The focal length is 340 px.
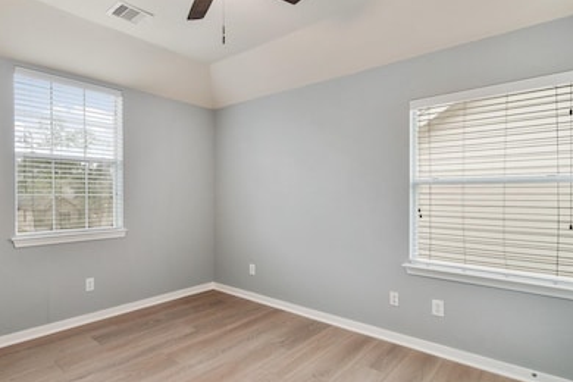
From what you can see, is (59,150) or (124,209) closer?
(59,150)

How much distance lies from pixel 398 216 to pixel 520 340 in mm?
1144

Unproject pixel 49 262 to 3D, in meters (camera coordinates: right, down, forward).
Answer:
(-2.22, 0.66, 2.81)

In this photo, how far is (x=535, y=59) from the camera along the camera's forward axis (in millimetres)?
2717

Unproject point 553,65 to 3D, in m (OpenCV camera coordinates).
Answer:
(1.72, -0.84, 2.67)

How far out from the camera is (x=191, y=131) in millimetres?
4212

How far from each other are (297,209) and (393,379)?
177 centimetres

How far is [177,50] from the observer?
3.35m

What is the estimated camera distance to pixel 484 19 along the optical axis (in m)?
2.74

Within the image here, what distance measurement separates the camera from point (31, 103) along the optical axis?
8.83ft

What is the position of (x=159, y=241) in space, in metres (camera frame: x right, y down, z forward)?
(-1.54, 0.60, 3.83)

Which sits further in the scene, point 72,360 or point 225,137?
point 225,137

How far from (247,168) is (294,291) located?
60.6 inches

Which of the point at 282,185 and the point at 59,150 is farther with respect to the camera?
the point at 282,185

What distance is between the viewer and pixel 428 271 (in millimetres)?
3051

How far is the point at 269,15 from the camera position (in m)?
2.84

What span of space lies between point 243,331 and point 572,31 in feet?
10.8

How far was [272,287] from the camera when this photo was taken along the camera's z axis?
3968 mm

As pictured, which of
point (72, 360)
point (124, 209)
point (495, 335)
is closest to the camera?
point (72, 360)

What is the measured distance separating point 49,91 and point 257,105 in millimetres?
2236

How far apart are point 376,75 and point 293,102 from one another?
91 centimetres

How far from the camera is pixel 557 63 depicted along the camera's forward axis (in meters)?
2.66

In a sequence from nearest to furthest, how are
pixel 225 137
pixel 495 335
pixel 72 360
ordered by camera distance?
pixel 72 360 < pixel 495 335 < pixel 225 137
